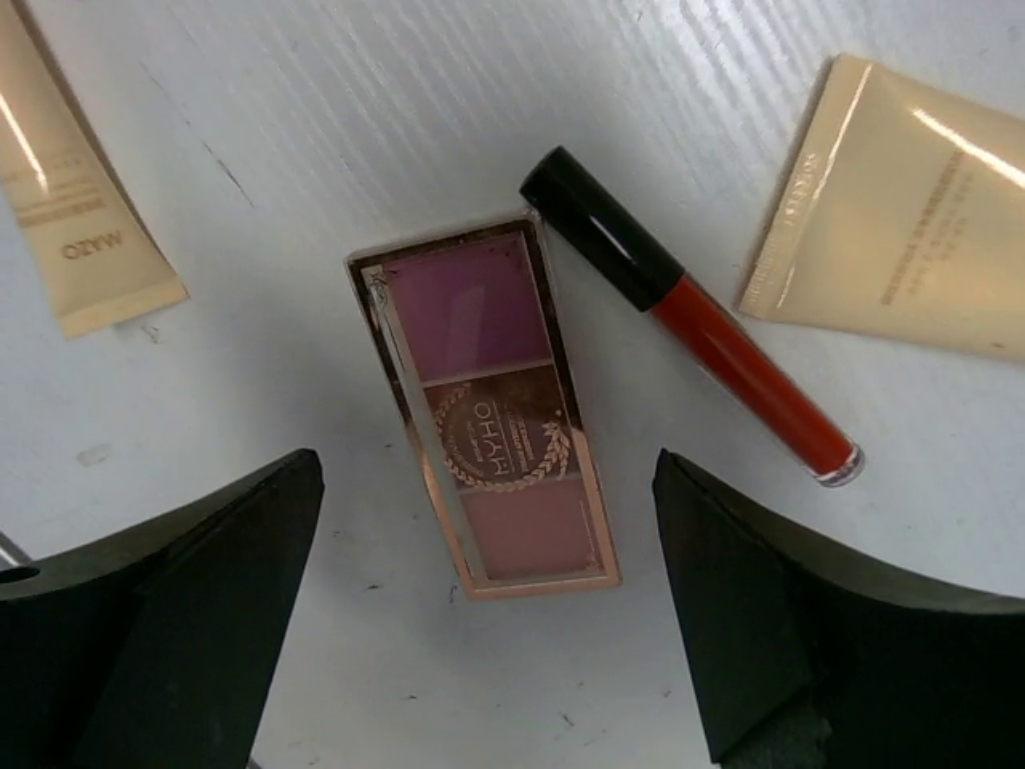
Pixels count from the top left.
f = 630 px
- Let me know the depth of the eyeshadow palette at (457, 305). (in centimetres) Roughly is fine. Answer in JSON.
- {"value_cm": 15}
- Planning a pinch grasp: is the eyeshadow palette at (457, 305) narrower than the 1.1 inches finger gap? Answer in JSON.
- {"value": false}
